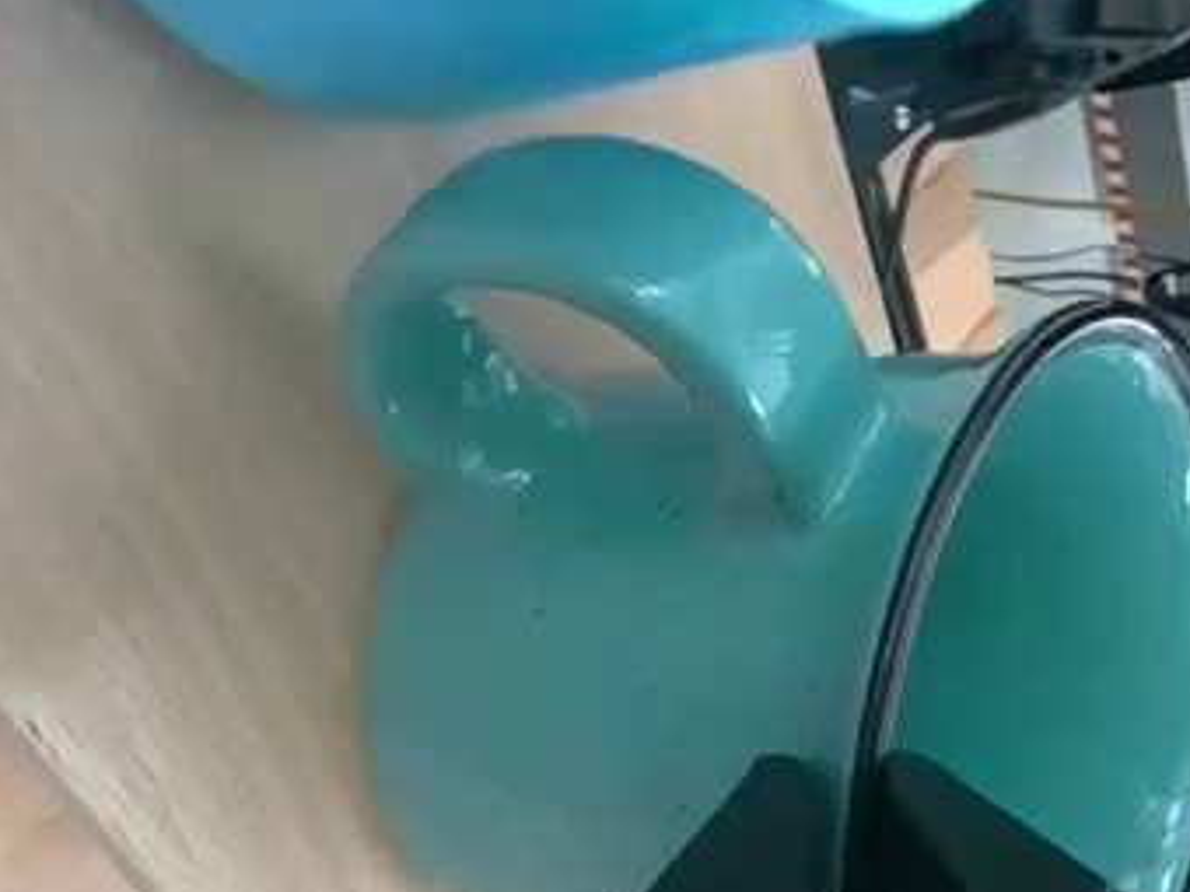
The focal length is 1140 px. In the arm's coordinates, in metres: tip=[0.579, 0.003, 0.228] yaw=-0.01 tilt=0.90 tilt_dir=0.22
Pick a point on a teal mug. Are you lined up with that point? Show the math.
Teal mug: at (841, 557)
Where the gripper would land if lowered vertically: (620, 735)
Gap right in the image ≈ 0.008 m
Gap up in the image ≈ 0.021 m
Image right, in the arm's axes = (cos(yaw), sin(yaw)) = (cos(-0.01), sin(-0.01)) = (1.000, -0.010)
Image up, in the arm's axes = (-sin(yaw), cos(yaw)) = (0.010, 1.000)
Move = gap right · image right + gap up · image up = 0.008 · (1.000, -0.010) + 0.021 · (0.010, 1.000) = (0.008, 0.021) m
New position = tip + move = (0.579, 0.003) + (0.008, 0.021) = (0.587, 0.024) m
Distance to move = √(0.008² + 0.021²) = 0.022 m
Lined up (within 0.02 m)? 0.022 ≥ 0.02, so no
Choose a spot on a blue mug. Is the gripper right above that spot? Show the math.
Blue mug: at (407, 40)
Where the gripper would land if lowered vertically: (620, 735)
Gap right in the image ≈ -0.015 m
Gap up in the image ≈ 0.071 m
Image right, in the arm's axes = (cos(yaw), sin(yaw)) = (cos(-0.01), sin(-0.01)) = (1.000, -0.010)
Image up, in the arm's axes = (-sin(yaw), cos(yaw)) = (0.010, 1.000)
Move = gap right · image right + gap up · image up = -0.015 · (1.000, -0.010) + 0.071 · (0.010, 1.000) = (-0.014, 0.071) m
New position = tip + move = (0.579, 0.003) + (-0.014, 0.071) = (0.565, 0.074) m
Distance to move = √((-0.014)² + 0.071²) = 0.072 m
Lined up (within 0.02 m)? 0.072 ≥ 0.02, so no
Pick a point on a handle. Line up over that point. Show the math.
Handle: at (586, 222)
Where the gripper would land if lowered vertically: (620, 735)
Gap right in the image ≈ -0.006 m
Gap up in the image ≈ 0.054 m
Image right, in the arm's axes = (cos(yaw), sin(yaw)) = (cos(-0.01), sin(-0.01)) = (1.000, -0.010)
Image up, in the arm's axes = (-sin(yaw), cos(yaw)) = (0.010, 1.000)
Move = gap right · image right + gap up · image up = -0.006 · (1.000, -0.010) + 0.054 · (0.010, 1.000) = (-0.005, 0.054) m
New position = tip + move = (0.579, 0.003) + (-0.005, 0.054) = (0.574, 0.057) m
Distance to move = √((-0.005)² + 0.054²) = 0.054 m
Lined up to begin with (within 0.02 m)? 0.054 ≥ 0.02, so no
